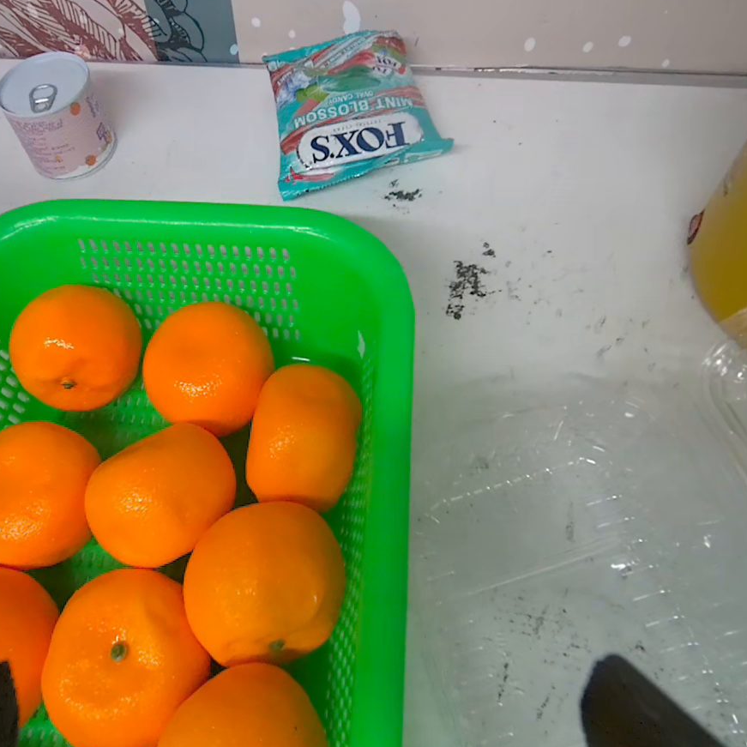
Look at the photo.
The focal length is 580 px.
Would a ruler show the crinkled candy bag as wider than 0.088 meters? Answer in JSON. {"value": true}
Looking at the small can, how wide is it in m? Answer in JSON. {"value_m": 0.068}
